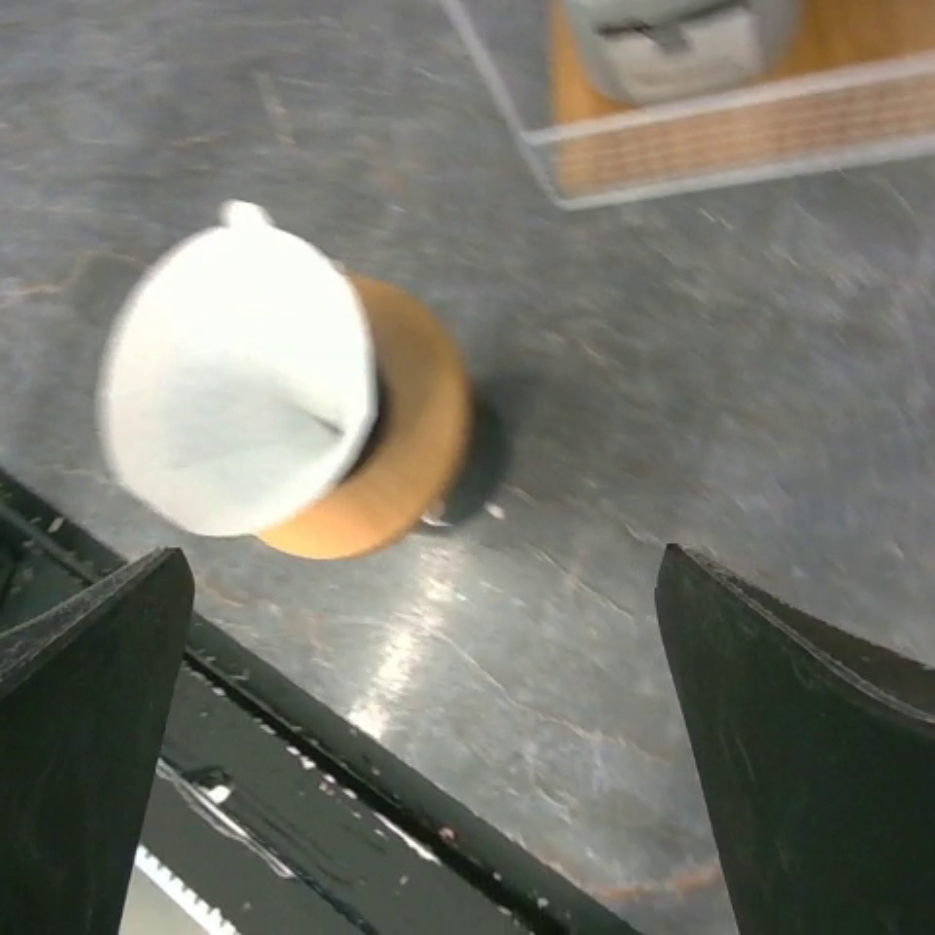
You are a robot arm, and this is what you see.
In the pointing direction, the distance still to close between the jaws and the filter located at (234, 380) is 15.8 cm.
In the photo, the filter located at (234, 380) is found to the left of the gripper.
